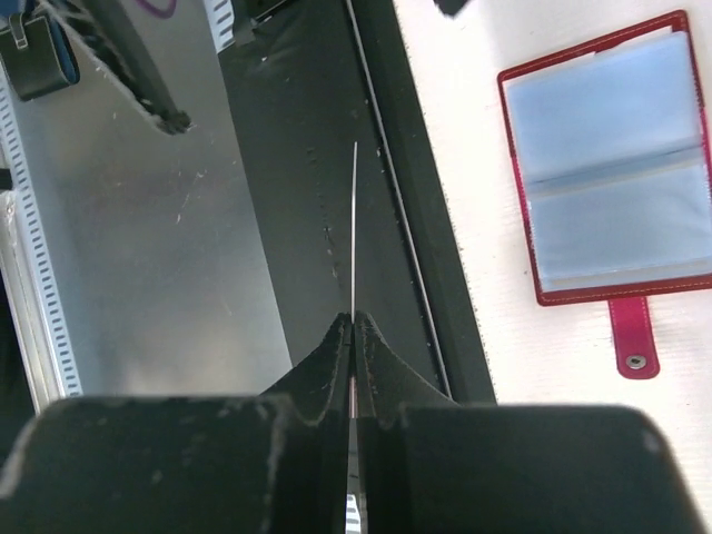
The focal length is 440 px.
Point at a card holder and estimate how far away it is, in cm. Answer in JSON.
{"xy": [606, 128], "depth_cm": 25.9}
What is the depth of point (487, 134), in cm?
29.5
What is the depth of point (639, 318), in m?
0.263
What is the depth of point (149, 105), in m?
0.095
